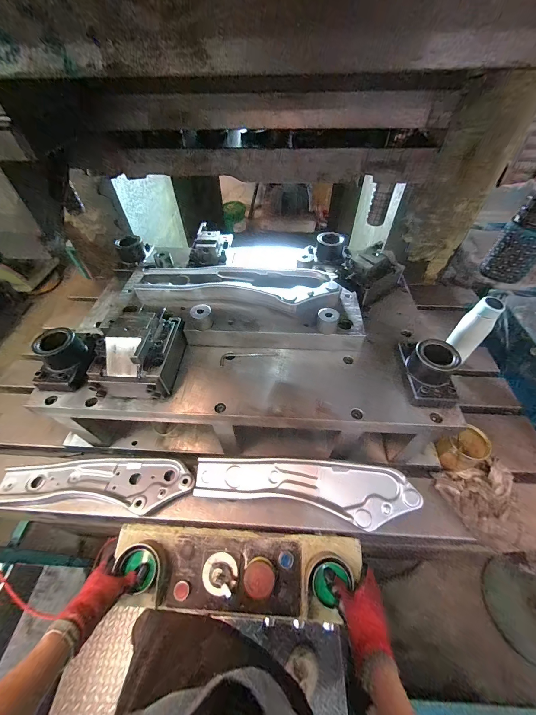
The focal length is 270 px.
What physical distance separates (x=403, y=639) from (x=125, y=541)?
5.088ft

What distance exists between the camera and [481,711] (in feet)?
3.00

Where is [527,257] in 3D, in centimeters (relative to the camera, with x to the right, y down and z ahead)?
(28.8, -11.1, 29.9)

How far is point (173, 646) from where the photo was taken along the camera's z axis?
46.1 centimetres

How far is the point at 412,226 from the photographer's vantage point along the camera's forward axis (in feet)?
2.89

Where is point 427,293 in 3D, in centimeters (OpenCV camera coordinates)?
(63.3, -25.3, 106.7)

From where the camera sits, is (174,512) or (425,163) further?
(425,163)

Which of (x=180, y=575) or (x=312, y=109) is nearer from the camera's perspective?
(x=312, y=109)

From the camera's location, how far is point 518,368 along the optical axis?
1.72 m

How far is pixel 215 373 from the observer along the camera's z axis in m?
0.54

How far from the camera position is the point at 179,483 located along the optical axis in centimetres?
58.7

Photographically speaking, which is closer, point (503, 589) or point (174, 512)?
point (174, 512)

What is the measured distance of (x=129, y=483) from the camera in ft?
1.95

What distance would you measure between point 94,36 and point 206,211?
201.8 centimetres

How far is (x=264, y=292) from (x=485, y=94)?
712mm

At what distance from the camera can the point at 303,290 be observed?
0.57 m

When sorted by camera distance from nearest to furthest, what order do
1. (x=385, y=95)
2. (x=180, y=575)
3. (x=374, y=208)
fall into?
(x=385, y=95)
(x=374, y=208)
(x=180, y=575)

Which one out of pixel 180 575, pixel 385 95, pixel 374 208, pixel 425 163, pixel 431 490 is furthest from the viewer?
pixel 425 163

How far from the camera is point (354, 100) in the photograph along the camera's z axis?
10.52 inches

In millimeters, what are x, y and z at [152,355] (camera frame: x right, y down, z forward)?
(-200, -4, 467)

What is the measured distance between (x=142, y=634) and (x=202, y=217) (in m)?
2.08

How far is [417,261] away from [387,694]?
3.526ft
